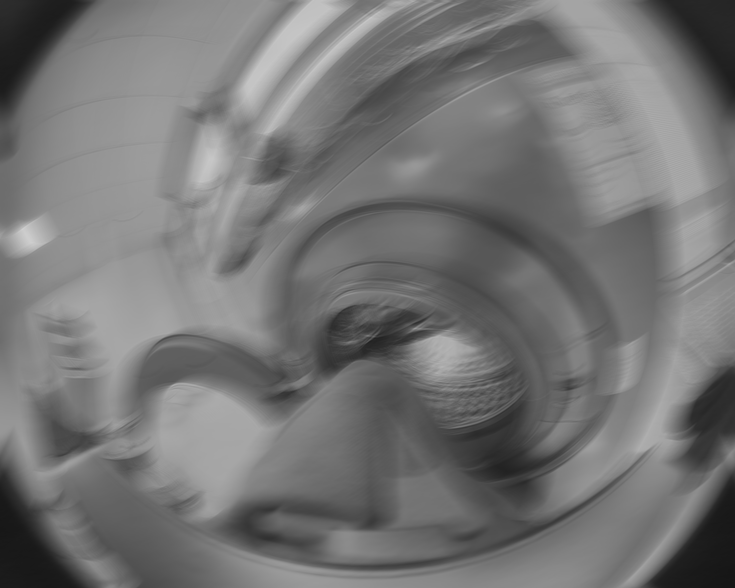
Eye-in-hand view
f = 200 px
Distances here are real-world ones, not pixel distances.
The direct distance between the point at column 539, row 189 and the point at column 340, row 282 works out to eight inches.
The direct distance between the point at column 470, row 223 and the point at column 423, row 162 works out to two inches.
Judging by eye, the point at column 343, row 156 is six inches from the camera.
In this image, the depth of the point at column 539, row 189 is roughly four inches.
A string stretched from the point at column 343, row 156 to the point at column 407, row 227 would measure three inches.
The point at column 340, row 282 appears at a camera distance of nine inches.
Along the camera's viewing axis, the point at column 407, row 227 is six inches out.
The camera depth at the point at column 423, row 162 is five inches.
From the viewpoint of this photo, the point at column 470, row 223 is five inches away.
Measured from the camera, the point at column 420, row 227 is six inches away.
